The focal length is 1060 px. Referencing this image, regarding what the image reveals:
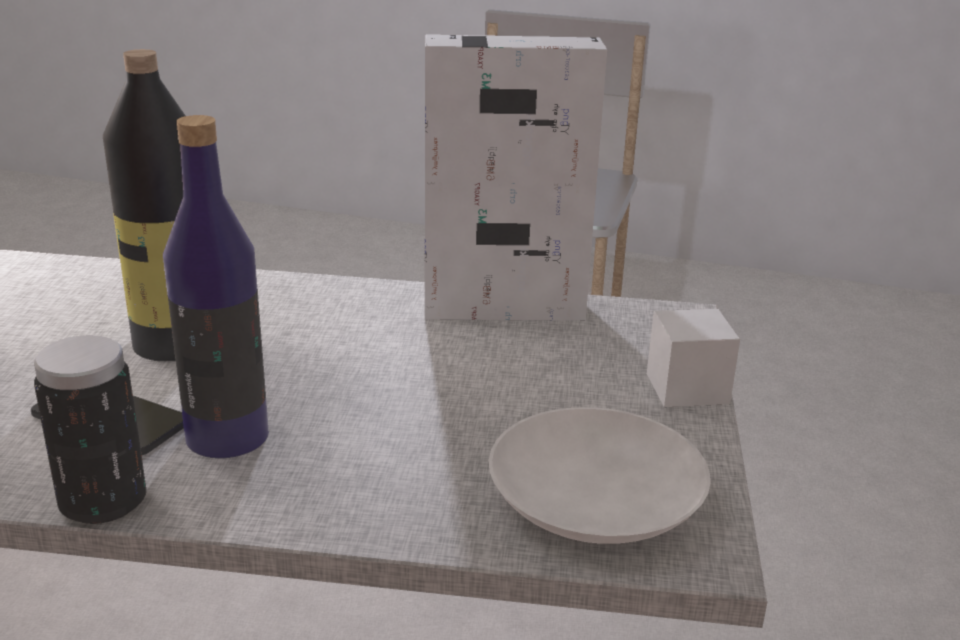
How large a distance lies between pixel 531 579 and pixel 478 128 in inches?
19.35

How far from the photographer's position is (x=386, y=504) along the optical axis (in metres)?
0.901

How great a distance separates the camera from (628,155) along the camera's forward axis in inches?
108.70

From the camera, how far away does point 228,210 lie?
0.882m

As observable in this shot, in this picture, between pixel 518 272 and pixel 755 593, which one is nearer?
pixel 755 593

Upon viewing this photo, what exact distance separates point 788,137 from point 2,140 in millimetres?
2842

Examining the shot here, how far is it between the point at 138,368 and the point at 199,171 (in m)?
0.319

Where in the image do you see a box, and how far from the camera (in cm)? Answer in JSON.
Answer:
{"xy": [692, 357], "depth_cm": 102.8}

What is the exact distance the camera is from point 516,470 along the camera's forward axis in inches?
36.28

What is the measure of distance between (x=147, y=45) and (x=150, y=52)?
2852 mm

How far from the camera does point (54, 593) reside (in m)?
1.988

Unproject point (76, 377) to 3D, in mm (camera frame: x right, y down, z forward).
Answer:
(-305, 44, 802)

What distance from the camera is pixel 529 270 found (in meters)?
1.183

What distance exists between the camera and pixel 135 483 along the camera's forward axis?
872mm

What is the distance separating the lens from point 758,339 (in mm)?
2967

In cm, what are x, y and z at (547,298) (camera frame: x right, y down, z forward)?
(7.6, -2.4, 120.0)

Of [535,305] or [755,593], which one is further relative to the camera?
[535,305]
